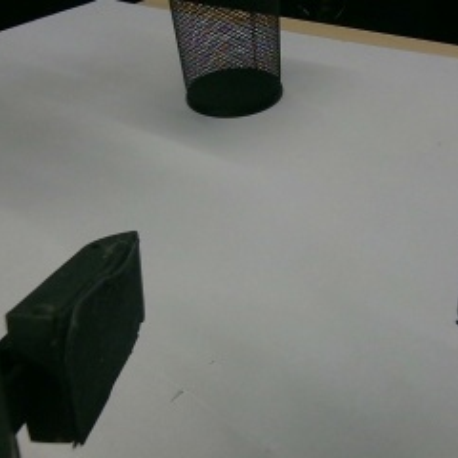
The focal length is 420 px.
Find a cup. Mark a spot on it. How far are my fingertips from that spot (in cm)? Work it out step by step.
Where the fingertips would meet: at (297, 252), depth ≈ 11.2 cm
Cup: at (229, 52), depth ≈ 29.6 cm
Ahead = object depth − fingertip depth = 29.6 − 11.2 = 18.4 cm
Right of the fingertips ≈ -3.3 cm
Down from the fingertips ≈ -13.2 cm
Distance = √(ahead² + right² + down²) = √(18.4² + (-3.3)² + (-13.2)²) = 22.9 cm
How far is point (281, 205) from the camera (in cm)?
24.9
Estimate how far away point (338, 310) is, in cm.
19.3
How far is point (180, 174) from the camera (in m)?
0.278
